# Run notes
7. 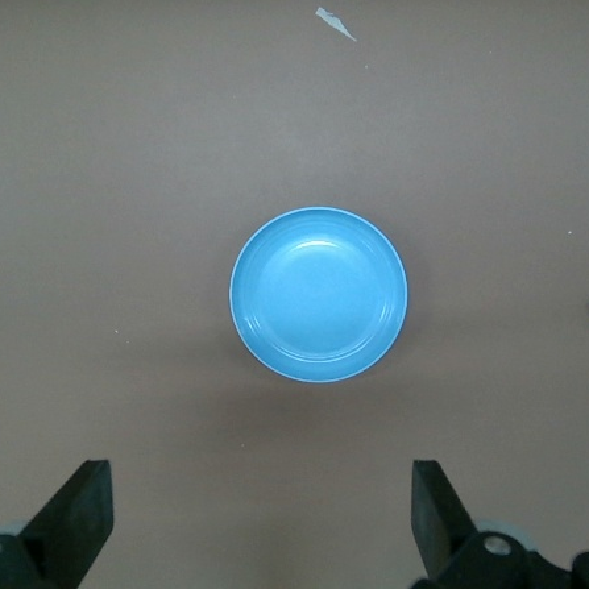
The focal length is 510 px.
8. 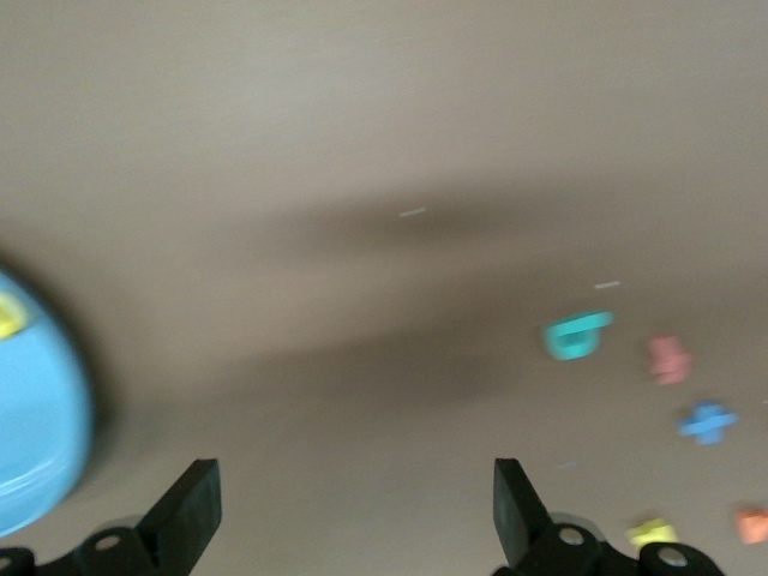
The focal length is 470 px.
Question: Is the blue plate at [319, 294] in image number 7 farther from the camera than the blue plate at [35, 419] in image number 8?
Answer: Yes.

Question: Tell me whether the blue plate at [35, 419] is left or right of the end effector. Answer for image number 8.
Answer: left

